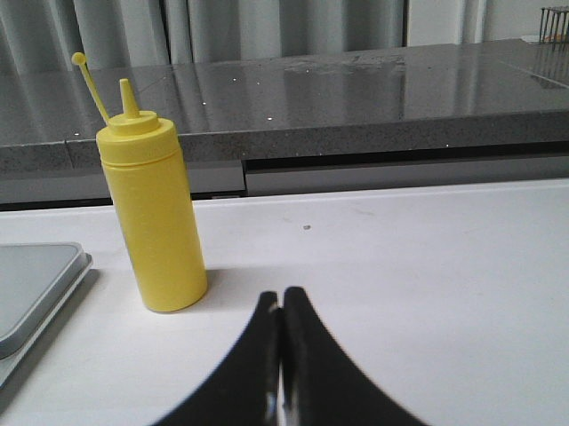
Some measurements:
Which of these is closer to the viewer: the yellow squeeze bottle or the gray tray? The yellow squeeze bottle is nearer the lens.
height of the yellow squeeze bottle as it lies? I'd say 6.9 in.
